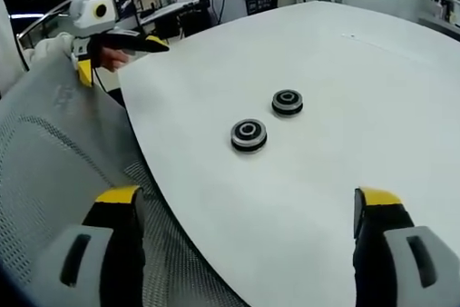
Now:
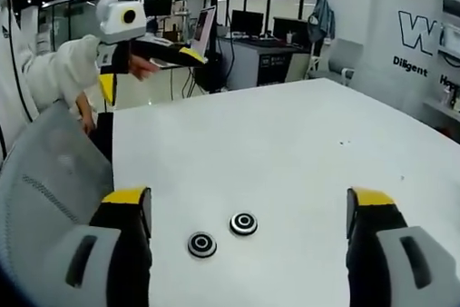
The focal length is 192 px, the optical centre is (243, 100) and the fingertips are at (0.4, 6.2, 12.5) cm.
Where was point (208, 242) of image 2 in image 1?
[256, 129]
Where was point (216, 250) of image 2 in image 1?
[266, 138]
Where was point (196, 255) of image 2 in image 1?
[244, 148]
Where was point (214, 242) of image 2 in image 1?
[263, 128]
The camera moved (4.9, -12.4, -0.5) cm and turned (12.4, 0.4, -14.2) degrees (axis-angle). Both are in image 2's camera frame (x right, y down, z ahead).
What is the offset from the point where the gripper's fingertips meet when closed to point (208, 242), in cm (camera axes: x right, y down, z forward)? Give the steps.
Same point in image 1: (256, 129)
Lens distortion: too large to triangulate
Depth: about 22.0 cm
Right of the camera: about -5.2 cm
Down from the camera: about 20.7 cm
Offset = (right, down, depth) - fingertips = (-5.2, 20.7, 22.0) - (0.4, 6.2, 12.5) = (-5.6, 14.5, 9.5) cm
Is that point where the fingertips would close? no
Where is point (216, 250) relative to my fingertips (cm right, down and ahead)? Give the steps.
Same point in image 1: (266, 138)
Lens distortion: too large to triangulate
Depth: about 22.4 cm
Right of the camera: about -4.2 cm
Down from the camera: about 22.6 cm
Offset = (right, down, depth) - fingertips = (-4.2, 22.6, 22.4) - (0.4, 6.2, 12.5) = (-4.6, 16.4, 9.9) cm
Is that point where the fingertips would close? no
